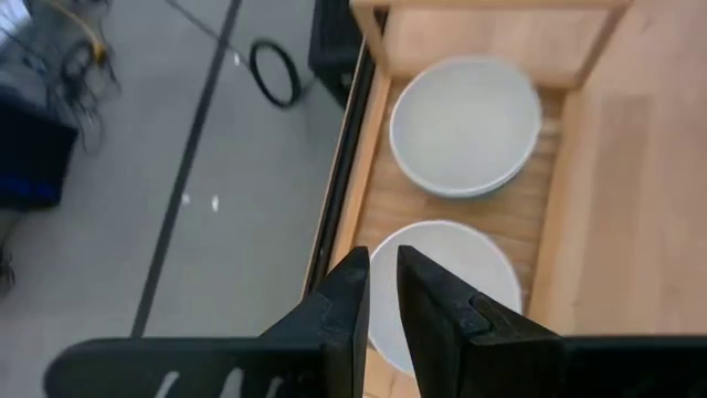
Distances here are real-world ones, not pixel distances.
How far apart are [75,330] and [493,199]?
201.3 centimetres

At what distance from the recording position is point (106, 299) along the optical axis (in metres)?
1.642

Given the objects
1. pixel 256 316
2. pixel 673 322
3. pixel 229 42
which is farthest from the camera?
pixel 229 42

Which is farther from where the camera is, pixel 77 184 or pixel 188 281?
pixel 77 184

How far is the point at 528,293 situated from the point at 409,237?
0.156 m

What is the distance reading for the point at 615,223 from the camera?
0.401m

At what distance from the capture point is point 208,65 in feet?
5.796

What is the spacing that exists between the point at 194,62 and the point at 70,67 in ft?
2.856

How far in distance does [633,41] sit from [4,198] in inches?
92.62

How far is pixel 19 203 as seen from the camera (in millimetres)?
1731

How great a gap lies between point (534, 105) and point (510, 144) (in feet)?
0.171

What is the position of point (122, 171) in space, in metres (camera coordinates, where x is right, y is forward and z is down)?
(-1.181, 1.786, -0.153)

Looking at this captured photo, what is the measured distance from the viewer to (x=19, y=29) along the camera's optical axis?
82.23 inches

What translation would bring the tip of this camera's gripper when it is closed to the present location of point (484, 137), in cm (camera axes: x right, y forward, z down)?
(13.9, 30.7, -9.4)

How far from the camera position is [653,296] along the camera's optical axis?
1.233 ft

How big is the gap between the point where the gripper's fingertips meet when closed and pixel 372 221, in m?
0.369

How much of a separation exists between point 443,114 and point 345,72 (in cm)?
54.7

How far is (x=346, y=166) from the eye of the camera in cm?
49.7

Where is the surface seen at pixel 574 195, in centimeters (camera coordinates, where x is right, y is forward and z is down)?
(25.8, 42.0, -0.8)

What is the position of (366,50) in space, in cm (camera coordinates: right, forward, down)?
(1.4, 52.4, -22.3)

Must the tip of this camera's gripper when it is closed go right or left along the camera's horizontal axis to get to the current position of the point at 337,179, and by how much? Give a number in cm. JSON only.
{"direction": "left", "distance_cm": 3.6}

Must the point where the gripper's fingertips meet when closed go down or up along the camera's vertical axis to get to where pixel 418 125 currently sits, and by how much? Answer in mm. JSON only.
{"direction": "up", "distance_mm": 108}

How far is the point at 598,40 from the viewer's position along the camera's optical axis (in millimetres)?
344

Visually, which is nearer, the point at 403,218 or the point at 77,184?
the point at 403,218

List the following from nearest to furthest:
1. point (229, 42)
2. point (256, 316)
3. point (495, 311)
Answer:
point (495, 311) < point (256, 316) < point (229, 42)

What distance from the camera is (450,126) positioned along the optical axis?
1.394 feet

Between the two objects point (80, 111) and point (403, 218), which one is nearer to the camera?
point (403, 218)
